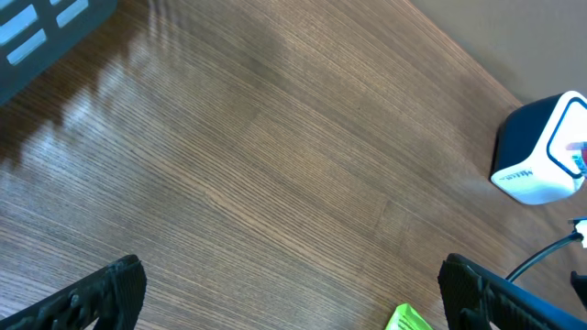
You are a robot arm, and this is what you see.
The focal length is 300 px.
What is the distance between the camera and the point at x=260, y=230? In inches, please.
About 10.1in
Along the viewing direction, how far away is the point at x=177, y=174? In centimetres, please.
About 24.0cm
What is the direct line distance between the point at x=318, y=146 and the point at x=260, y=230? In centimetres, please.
About 10.3cm
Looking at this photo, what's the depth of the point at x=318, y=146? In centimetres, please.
About 30.0cm
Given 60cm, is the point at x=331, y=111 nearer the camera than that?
Yes
